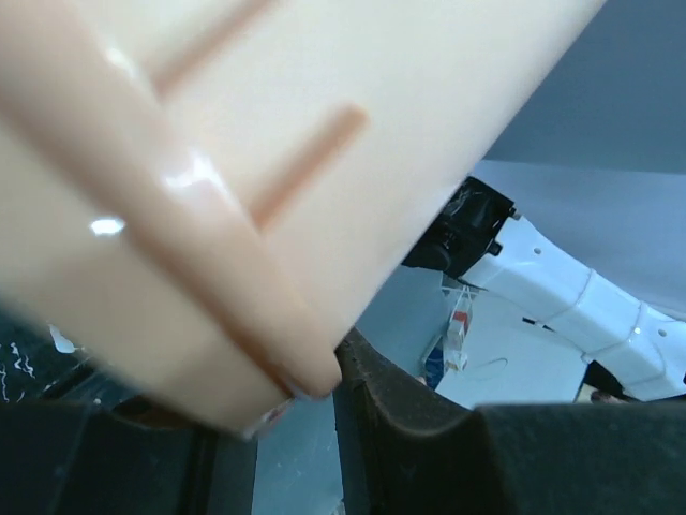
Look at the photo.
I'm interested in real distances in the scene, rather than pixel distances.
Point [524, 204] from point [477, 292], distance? Point [524, 204] and point [477, 292] sit about 24.8 cm from each other.
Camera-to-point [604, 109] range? The estimated depth of point [604, 109] from the camera is 33.6 cm.
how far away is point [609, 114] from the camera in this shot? The camera depth at point [609, 114] is 33.6 cm.
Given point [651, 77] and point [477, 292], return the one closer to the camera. Comparing point [651, 77] with point [477, 292], the nearer to the camera is point [651, 77].
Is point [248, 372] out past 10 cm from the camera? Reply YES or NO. NO
